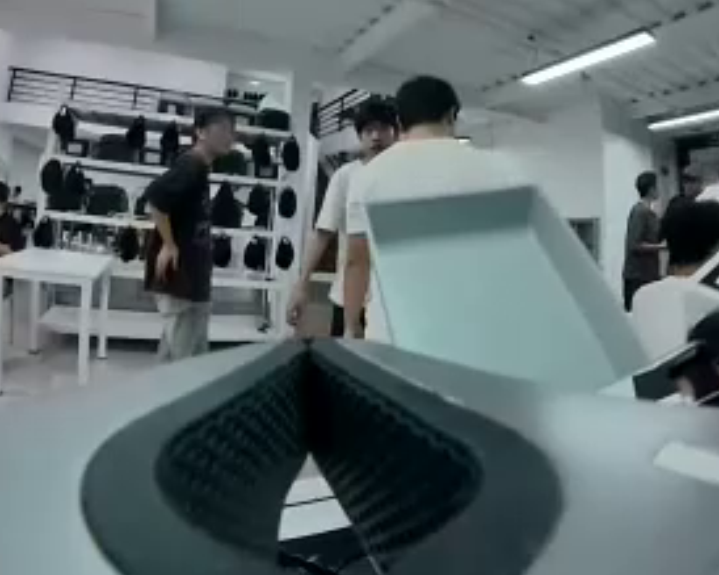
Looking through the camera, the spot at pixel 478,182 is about 106 cm away.
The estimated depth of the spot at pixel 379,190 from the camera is 110 cm.
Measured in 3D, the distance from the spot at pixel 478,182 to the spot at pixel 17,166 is 910 cm.
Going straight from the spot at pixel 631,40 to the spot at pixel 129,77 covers 763 cm.
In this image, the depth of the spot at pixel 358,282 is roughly 127 cm.
